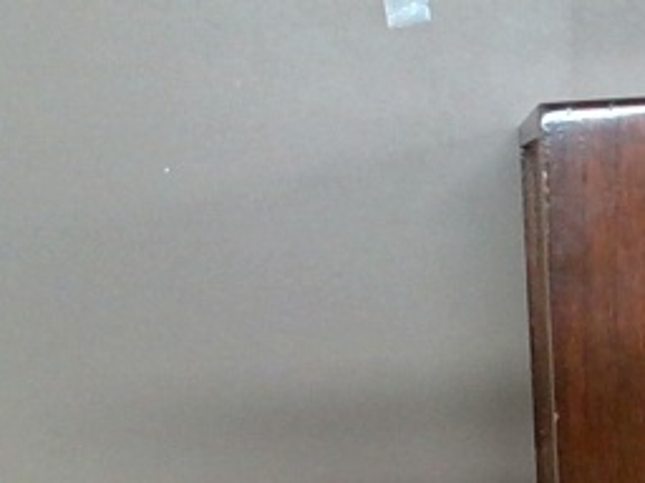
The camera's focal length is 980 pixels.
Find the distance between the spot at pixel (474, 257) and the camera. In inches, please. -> 21.7 in
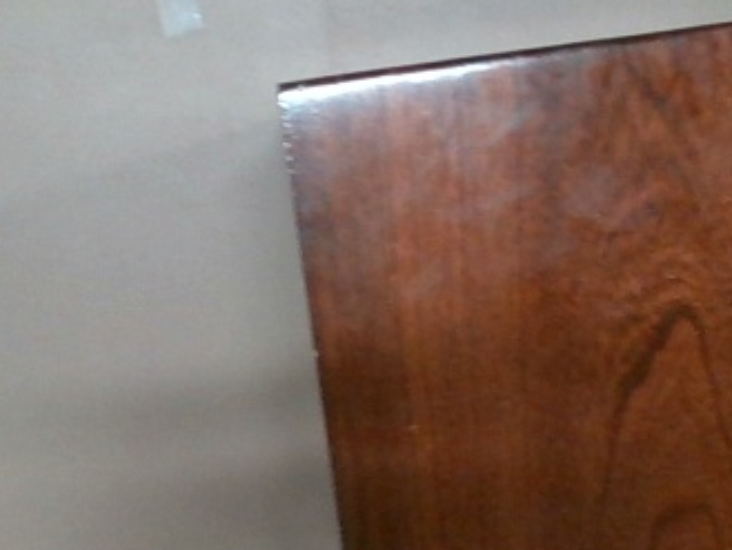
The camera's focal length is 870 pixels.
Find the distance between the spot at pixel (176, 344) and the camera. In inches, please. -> 22.4 in
